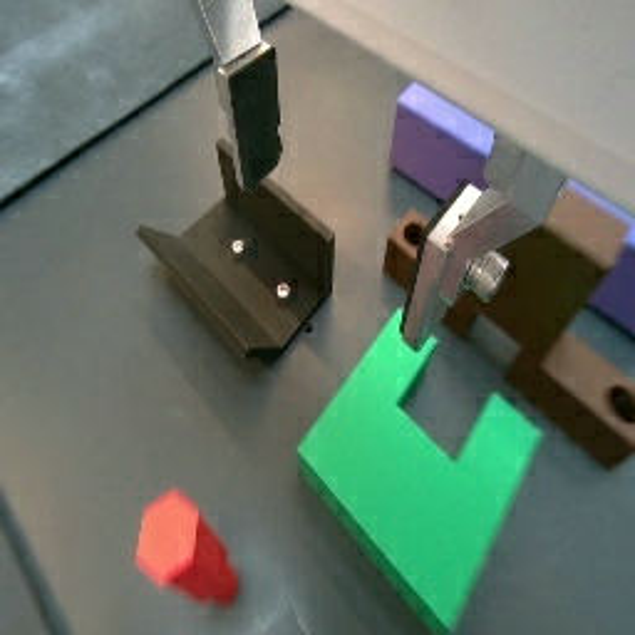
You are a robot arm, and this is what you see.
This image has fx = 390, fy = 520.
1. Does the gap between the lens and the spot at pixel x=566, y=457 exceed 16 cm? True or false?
true
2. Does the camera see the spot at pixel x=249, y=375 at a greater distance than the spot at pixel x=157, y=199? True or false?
false
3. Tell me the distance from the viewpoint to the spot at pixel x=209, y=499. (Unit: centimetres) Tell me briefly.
It's roughly 23.7 cm from the lens.
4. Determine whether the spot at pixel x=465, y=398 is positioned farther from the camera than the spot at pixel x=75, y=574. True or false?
true
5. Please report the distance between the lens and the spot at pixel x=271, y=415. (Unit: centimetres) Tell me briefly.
26.0 cm from the camera.
